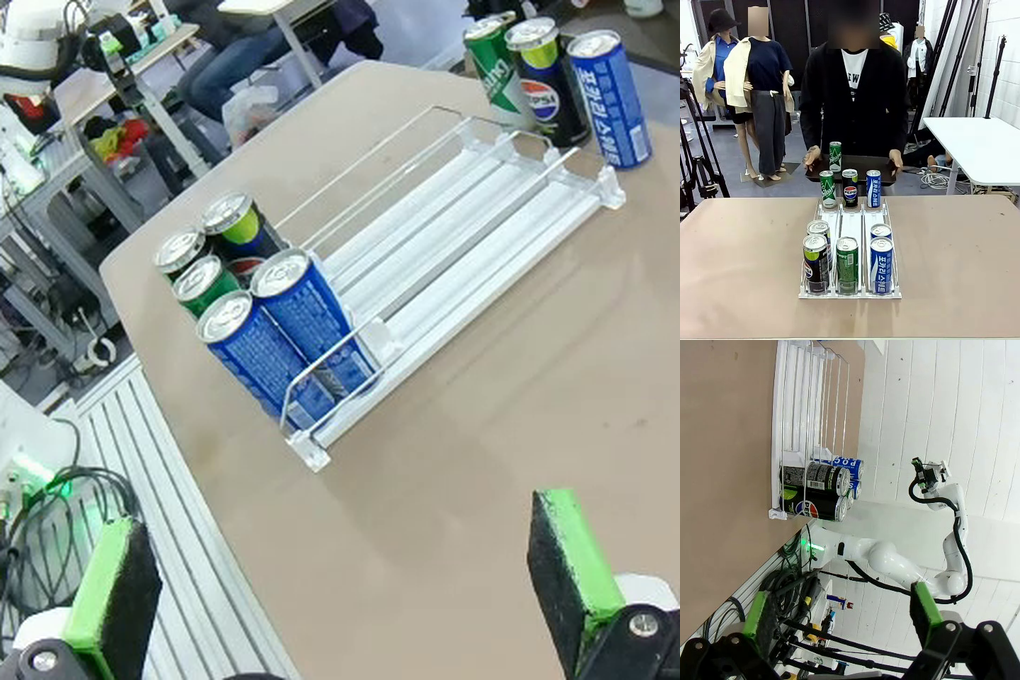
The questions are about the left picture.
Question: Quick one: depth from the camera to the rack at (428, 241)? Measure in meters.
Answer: 0.680 m

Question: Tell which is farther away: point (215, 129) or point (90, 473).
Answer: Point (215, 129)

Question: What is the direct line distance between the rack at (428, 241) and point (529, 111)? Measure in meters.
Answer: 0.195 m

